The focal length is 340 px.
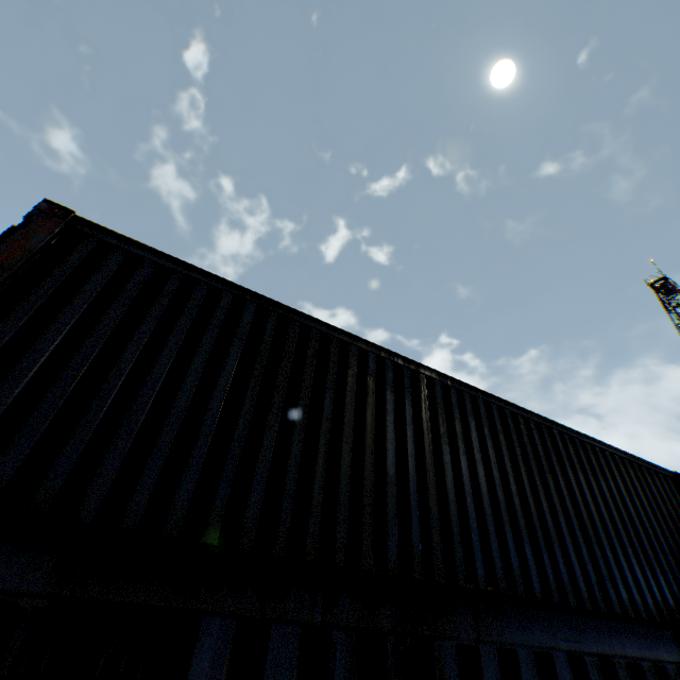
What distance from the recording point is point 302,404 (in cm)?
382

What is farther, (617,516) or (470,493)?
(617,516)

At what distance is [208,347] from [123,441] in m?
1.18

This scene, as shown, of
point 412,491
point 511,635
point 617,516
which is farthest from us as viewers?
point 617,516

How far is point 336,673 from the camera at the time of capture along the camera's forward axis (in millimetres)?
1474

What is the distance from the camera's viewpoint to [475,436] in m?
4.96

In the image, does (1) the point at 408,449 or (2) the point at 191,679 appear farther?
(1) the point at 408,449

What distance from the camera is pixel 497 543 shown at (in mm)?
4129

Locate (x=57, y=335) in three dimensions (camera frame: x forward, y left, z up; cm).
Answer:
(298, 247, 4)

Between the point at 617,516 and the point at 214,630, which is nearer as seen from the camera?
the point at 214,630

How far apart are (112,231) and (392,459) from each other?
413 centimetres

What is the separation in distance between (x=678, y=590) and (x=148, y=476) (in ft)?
25.9

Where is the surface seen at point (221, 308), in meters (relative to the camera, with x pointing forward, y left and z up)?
(3.98, 1.39, 0.37)

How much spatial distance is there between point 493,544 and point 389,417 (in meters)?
1.91

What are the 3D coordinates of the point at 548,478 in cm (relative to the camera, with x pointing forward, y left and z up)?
(526, -323, -215)

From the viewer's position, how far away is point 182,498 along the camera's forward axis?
278 cm

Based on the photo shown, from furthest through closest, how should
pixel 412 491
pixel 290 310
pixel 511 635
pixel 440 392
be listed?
pixel 440 392 → pixel 290 310 → pixel 412 491 → pixel 511 635

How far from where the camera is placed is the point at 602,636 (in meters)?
2.27

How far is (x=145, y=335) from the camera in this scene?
3.36 m

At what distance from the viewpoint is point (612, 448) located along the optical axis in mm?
6738

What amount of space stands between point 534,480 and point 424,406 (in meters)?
2.10

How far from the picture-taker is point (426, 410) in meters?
4.75

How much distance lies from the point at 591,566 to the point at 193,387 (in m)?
5.71
